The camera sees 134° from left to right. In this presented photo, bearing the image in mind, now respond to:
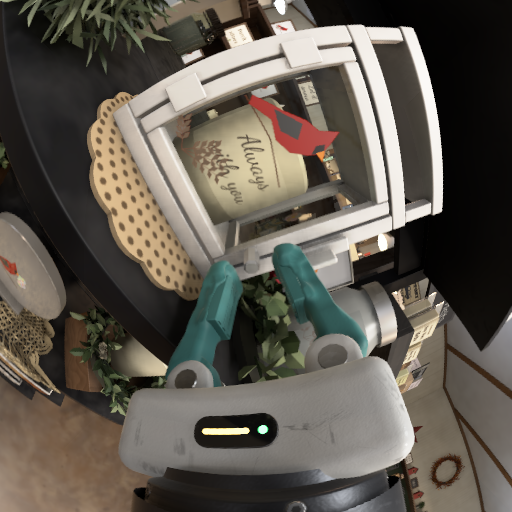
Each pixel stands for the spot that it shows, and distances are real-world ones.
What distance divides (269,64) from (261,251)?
0.358ft

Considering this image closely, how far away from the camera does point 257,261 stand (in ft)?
0.41

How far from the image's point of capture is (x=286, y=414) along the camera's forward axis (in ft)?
0.12

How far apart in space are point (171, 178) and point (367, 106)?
0.381ft

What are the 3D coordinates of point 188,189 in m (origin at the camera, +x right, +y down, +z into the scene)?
(-0.038, -0.037, 0.115)

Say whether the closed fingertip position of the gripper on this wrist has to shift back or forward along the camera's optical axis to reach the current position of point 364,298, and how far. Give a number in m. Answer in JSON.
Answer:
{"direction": "forward", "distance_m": 0.069}

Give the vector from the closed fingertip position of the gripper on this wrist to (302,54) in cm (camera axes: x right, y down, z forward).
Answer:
(2.3, -10.7, -4.9)

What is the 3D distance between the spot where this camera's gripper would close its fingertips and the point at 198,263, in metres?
0.04

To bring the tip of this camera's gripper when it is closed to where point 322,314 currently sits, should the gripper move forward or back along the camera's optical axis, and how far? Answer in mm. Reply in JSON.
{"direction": "back", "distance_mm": 48}

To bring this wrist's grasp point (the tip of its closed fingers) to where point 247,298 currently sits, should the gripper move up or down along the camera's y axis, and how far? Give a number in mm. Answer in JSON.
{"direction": "down", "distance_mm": 28}

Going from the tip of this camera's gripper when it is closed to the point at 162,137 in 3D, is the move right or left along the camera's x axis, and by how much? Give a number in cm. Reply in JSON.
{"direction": "left", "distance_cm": 5.0}

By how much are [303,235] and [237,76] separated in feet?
0.32

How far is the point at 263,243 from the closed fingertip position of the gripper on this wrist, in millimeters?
20

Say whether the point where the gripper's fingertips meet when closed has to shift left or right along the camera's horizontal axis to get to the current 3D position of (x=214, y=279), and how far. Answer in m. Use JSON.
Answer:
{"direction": "left", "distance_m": 0.021}

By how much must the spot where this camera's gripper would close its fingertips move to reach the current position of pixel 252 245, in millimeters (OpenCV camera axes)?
(-2, -14, 14)

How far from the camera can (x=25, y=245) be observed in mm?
131

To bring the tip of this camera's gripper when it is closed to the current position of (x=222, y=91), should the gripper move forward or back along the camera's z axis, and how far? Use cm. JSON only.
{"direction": "back", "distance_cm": 3.6}

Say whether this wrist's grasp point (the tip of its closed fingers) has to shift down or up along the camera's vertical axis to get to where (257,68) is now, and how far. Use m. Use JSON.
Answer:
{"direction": "up", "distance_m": 0.100}

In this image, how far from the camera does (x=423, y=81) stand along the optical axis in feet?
0.24

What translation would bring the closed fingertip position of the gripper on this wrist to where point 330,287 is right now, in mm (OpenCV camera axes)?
(119, 43, 212)
